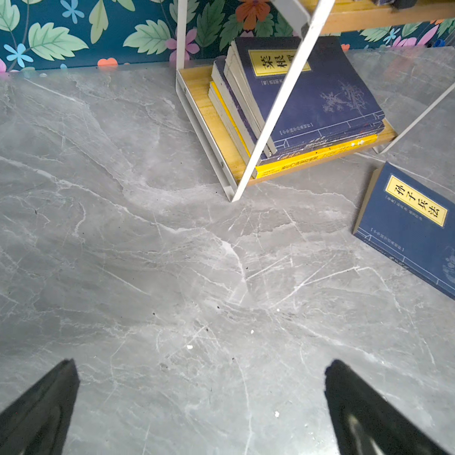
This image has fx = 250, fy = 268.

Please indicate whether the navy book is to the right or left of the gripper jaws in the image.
right
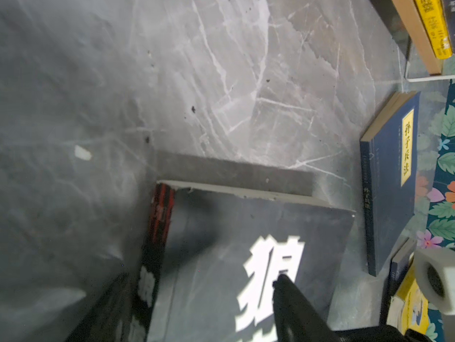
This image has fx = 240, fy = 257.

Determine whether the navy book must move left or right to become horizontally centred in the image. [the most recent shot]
left
